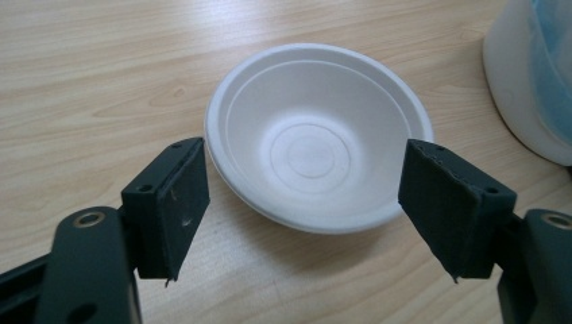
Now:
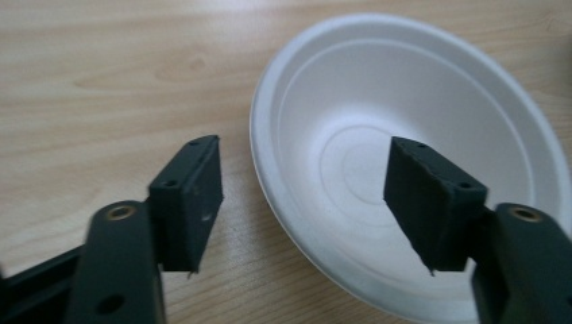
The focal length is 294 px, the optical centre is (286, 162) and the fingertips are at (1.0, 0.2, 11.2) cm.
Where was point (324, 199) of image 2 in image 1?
[274, 178]
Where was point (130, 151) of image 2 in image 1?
[132, 156]
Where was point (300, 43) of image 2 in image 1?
[240, 69]
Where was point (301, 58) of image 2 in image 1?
[241, 80]
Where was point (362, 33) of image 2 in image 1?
[288, 57]
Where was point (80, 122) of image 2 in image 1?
[97, 139]
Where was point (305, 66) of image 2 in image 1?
[246, 85]
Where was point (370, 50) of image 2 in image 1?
[297, 68]
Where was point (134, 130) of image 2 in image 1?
[135, 141]
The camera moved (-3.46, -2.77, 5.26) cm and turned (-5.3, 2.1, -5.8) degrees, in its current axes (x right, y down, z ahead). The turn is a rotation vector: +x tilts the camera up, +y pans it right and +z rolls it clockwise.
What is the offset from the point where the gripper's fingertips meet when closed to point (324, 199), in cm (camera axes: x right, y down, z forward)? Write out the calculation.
Same point in image 1: (274, 178)
Lens distortion: small
With the camera's turn undone = (274, 178) rotated by (5.3, -2.1, 5.8) degrees = (263, 149)
Parallax in x = 263 - 324 = -61 px
Pixels from centre = 263 - 286 = -23 px
Depth = (focal length · move right - pixels from centre · move ahead) / parallax = (294 · (-3.46) - (-23) · 5.26) / (-61) = (-1017.24 - (-120.98)) / (-61) = -896.26 / (-61) = 14.7 cm
Right of the camera = (x - centre x) · depth / focal length = (324 - 286) · 14.7 / 294 = 1.9 cm
Down from the camera = (y - centre y) · depth / focal length = (199 - 162) · 14.7 / 294 = 1.8 cm
Offset = (right, down, depth) - fingertips = (1.9, 1.8, 14.7) - (1.0, 0.2, 11.2) = (0.9, 1.6, 3.5) cm
Is that point where the fingertips would close? no
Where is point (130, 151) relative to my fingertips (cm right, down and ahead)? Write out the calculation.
Same point in image 1: (132, 156)
Lens distortion: small
With the camera's turn undone = (132, 156) rotated by (5.3, -2.1, 5.8) degrees = (119, 112)
Parallax in y = 112 - 151 = -39 px
Pixels from centre = 112 - 162 = -50 px
Depth = (focal length · move down - pixels from centre · move ahead) / parallax = (294 · (-2.77) - (-50) · 5.26) / (-39) = (-814.38 - (-263)) / (-39) = -551.38 / (-39) = 14.1 cm
Right of the camera = (x - centre x) · depth / focal length = (130 - 286) · 14.1 / 294 = -7.5 cm
Down from the camera = (y - centre y) · depth / focal length = (151 - 162) · 14.1 / 294 = -0.5 cm
Offset = (right, down, depth) - fingertips = (-7.5, -0.5, 14.1) - (1.0, 0.2, 11.2) = (-8.5, -0.7, 2.9) cm
Is that point where the fingertips would close? no
